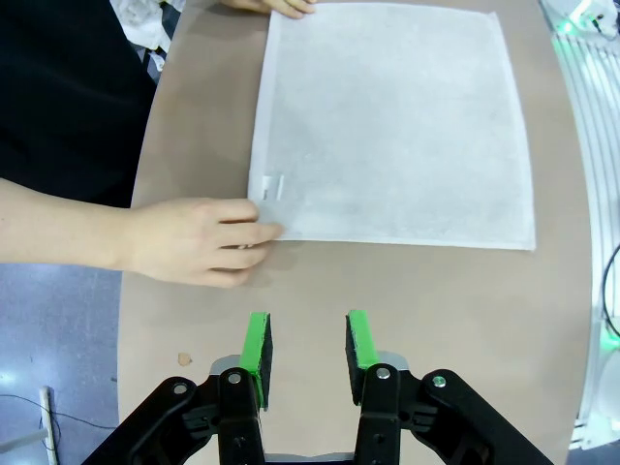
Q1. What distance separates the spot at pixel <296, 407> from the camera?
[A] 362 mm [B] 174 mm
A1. A

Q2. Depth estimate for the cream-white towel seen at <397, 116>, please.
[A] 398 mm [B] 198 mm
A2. A

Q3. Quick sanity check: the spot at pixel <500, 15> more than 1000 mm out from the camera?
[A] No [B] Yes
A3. A

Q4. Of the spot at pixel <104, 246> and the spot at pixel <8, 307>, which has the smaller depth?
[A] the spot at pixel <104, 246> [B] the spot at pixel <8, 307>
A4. A

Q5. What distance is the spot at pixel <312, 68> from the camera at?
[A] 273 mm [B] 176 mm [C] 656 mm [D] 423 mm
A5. D

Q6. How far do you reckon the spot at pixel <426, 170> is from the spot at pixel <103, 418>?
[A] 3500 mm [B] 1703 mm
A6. B

